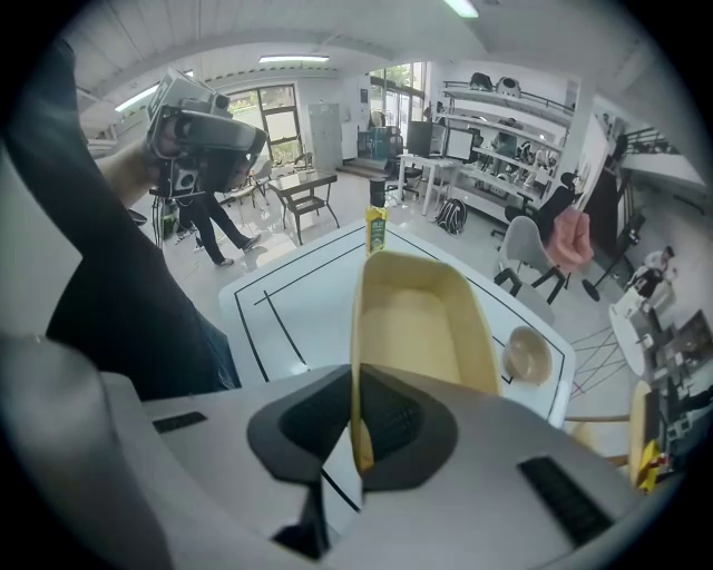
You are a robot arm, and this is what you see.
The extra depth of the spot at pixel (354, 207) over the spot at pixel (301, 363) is 7.2 ft.
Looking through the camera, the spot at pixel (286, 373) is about 0.9 ft away.
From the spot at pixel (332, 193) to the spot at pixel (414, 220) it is 5.7 ft.
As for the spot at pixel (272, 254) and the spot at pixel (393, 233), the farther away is the spot at pixel (272, 254).
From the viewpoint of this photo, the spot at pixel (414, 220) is 7.0 ft away.
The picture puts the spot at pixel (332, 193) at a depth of 9.8 ft.
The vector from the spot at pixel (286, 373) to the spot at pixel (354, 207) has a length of 8.4 ft.
